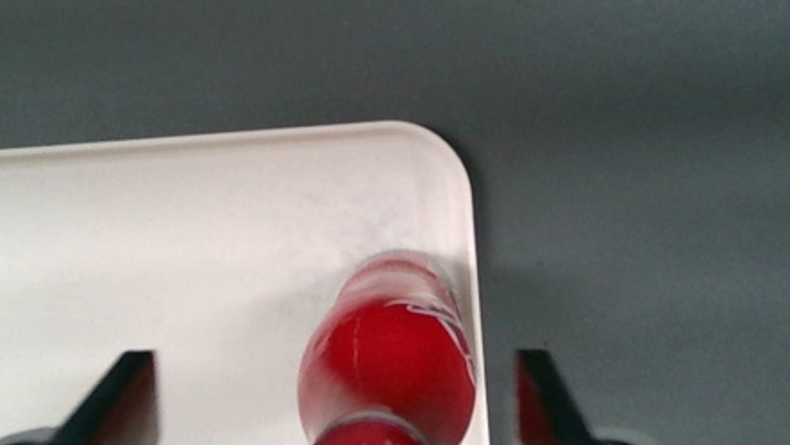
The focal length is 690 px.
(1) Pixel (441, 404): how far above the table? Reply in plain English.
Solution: Pixel (441, 404) is 121 millimeters above the table.
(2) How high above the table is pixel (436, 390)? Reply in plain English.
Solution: Relative to the table, the height of pixel (436, 390) is 121 millimeters.
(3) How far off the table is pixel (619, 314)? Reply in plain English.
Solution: Relative to the table, the height of pixel (619, 314) is 0 millimeters.
